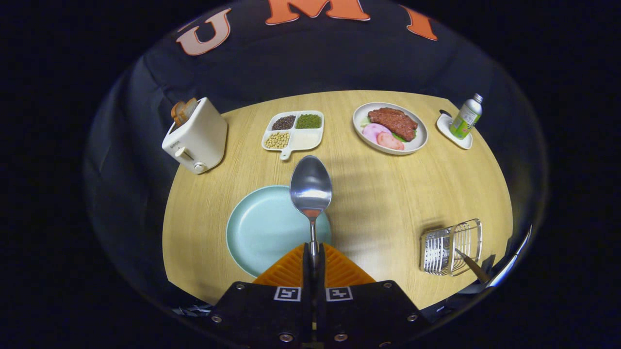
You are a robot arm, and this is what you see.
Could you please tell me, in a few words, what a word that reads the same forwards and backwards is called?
A palindrome
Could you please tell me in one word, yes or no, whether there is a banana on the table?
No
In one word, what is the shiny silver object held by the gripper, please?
Spoon
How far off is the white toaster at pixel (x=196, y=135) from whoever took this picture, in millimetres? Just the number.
286
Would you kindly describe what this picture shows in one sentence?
A gripper holds a utensil above a wooden table set with a pale blue plate, a white toaster, a divided dish of small foods, a plate of meat, a green bottle and a wire basket.
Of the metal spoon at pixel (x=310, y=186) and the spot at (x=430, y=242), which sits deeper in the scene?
spot at (x=430, y=242)
